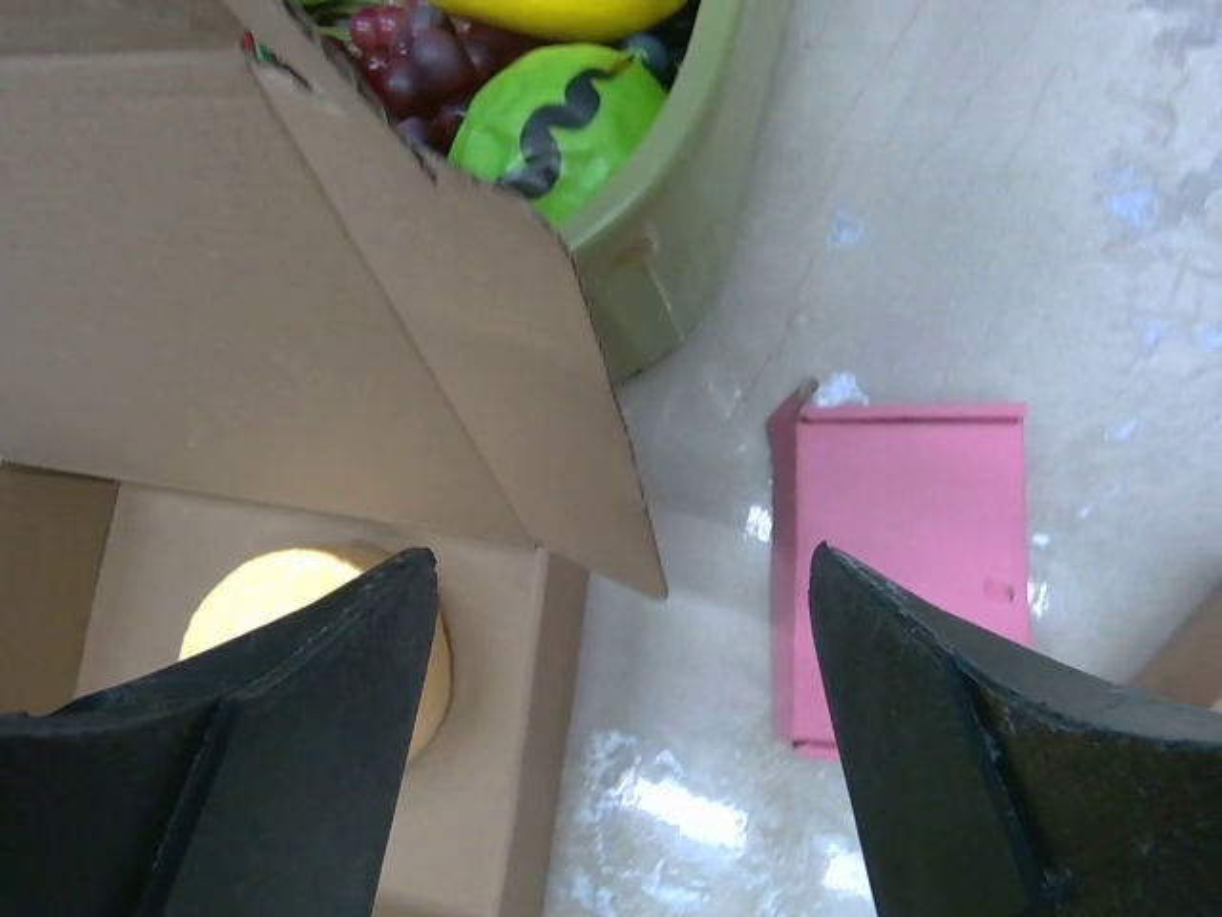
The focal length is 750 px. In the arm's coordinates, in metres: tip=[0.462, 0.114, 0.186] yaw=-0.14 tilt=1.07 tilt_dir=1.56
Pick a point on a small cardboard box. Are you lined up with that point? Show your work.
Small cardboard box: at (281, 335)
Spot straight below the gripper: (713, 586)
Offset right in the picture ≈ -0.082 m
Offset up in the picture ≈ 0.054 m
Picture right, in the arm's axes = (cos(yaw), sin(yaw)) = (cos(-0.14), sin(-0.14)) = (0.990, -0.140)
Picture up, in the arm's axes = (-sin(yaw), cos(yaw)) = (0.140, 0.990)
Move = offset right × picture right + offset up × picture up = -0.082 × (0.990, -0.140) + 0.054 × (0.140, 0.990) = (-0.074, 0.065) m
New position = tip + move = (0.462, 0.114) + (-0.074, 0.065) = (0.388, 0.179) m
Length of the move = √((-0.074)² + 0.065²) = 0.098 m
Lined up (within 0.02 m)? 0.098 ≥ 0.02, so no
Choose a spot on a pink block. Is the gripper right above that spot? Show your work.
Pink block: at (913, 488)
Spot straight below the gripper: (713, 586)
Offset right in the picture ≈ 0.076 m
Offset up in the picture ≈ 0.033 m
Picture right, in the arm's axes = (cos(yaw), sin(yaw)) = (cos(-0.14), sin(-0.14)) = (0.990, -0.140)
Picture up, in the arm's axes = (-sin(yaw), cos(yaw)) = (0.140, 0.990)
Move = offset right × picture right + offset up × picture up = 0.076 × (0.990, -0.140) + 0.033 × (0.140, 0.990) = (0.080, 0.022) m
New position = tip + move = (0.462, 0.114) + (0.080, 0.022) = (0.542, 0.136) m
Length of the move = √(0.080² + 0.022²) = 0.083 m
Lined up (within 0.02 m)? 0.083 ≥ 0.02, so no
